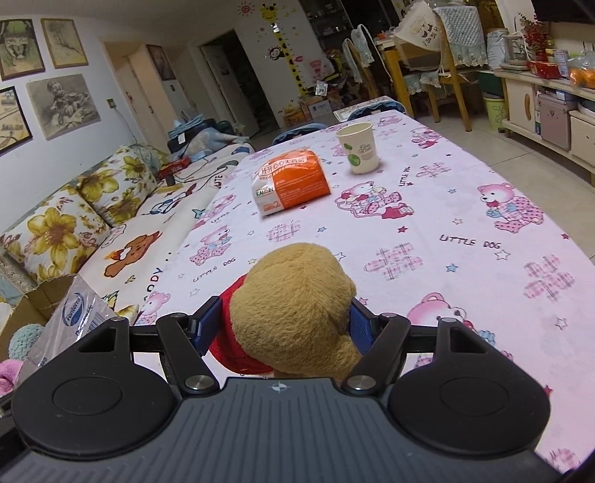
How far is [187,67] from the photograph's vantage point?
2.748m

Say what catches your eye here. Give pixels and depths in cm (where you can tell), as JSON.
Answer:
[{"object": "orange-and-white packet", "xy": [292, 182], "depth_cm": 35.8}, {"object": "red strawberry cap", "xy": [232, 340]}, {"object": "paper cup", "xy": [359, 152], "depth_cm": 36.4}]

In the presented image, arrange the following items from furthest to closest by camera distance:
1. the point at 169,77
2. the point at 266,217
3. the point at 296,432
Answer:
the point at 169,77, the point at 266,217, the point at 296,432

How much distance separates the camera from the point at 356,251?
249 millimetres

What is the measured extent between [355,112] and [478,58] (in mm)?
995

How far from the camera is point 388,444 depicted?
3.3cm

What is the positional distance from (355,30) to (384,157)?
1539 mm

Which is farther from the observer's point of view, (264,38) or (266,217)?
(264,38)

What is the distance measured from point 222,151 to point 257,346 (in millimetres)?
1449

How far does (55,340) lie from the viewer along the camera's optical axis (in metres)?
0.168

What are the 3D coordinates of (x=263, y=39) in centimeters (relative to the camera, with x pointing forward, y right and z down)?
(272.7, -22.6, -235.3)

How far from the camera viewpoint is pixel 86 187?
95.4 cm

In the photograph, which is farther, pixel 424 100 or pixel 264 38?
pixel 264 38

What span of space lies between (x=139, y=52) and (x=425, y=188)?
2720 mm

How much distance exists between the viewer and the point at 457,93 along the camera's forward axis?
111.4 cm

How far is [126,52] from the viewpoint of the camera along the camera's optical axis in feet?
5.847

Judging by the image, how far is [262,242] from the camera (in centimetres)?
33.3

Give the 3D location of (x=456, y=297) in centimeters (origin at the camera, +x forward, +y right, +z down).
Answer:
(15.9, 12.0, 4.3)
